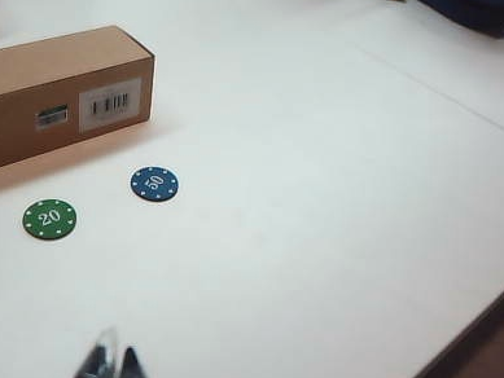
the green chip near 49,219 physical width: 3.7 cm
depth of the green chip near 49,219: 42.8 cm
